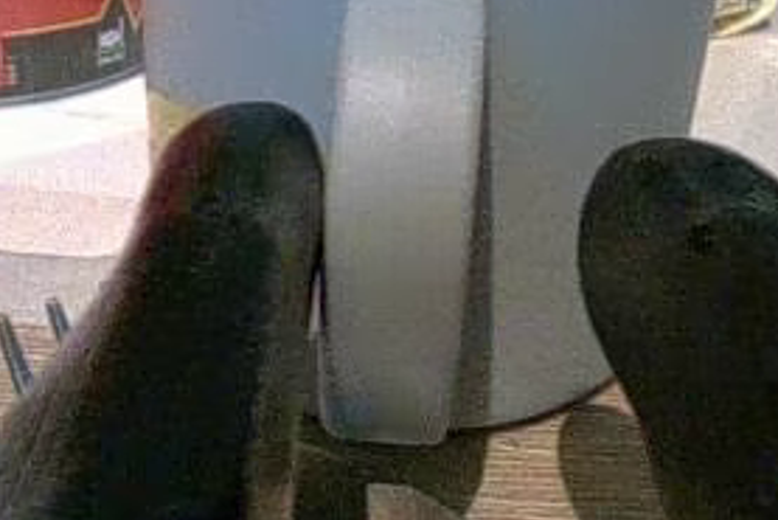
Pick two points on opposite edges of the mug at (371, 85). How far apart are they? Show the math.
Real size: about 7.9 cm
Endpoints: (147, 71), (691, 105)
Apparent size = sqrt((691 - 147)^2 + (105 - 71)^2) = 545 px
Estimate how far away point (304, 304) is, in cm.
8.4
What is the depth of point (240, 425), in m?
0.063
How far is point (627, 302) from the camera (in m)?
0.096
